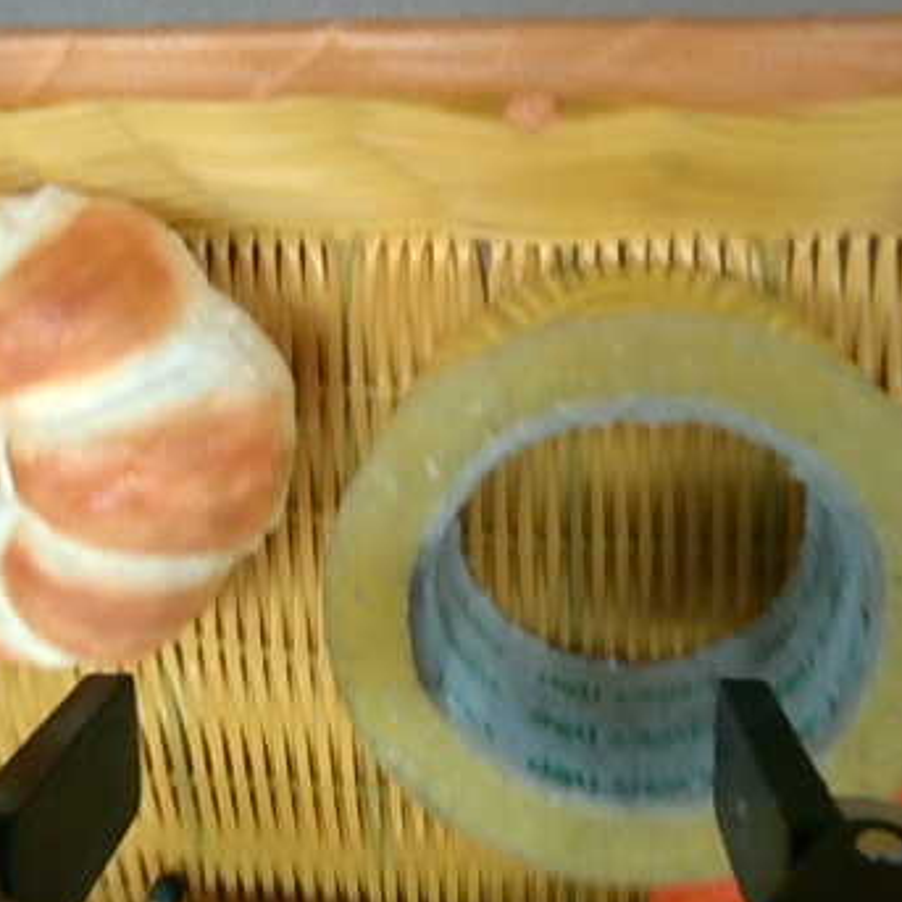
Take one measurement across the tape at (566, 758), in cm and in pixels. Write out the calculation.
Physical size ~ 11.1 cm
Edge pixels: (455, 825), (846, 363)
Apparent size = sqrt((846 - 455)**2 + (825 - 363)**2) = 605 px
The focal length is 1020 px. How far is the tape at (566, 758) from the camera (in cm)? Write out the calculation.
Depth = focal length * physical size / apparent size = 1020 * 11.1 / 605 = 18.7 cm
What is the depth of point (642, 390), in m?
0.166
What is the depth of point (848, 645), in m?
0.188
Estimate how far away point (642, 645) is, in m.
0.234
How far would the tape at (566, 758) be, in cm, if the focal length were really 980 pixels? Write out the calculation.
Depth = focal length * physical size / apparent size = 980 * 11.1 / 605 = 18.0 cm
